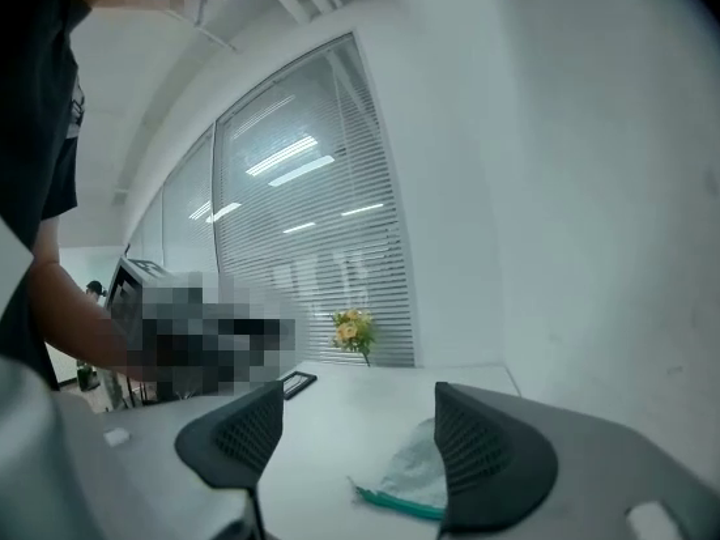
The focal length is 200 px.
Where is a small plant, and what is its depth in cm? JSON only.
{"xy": [356, 334], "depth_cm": 63.3}
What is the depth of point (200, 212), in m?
1.140
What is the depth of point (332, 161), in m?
0.746
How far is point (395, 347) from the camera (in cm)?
72.8
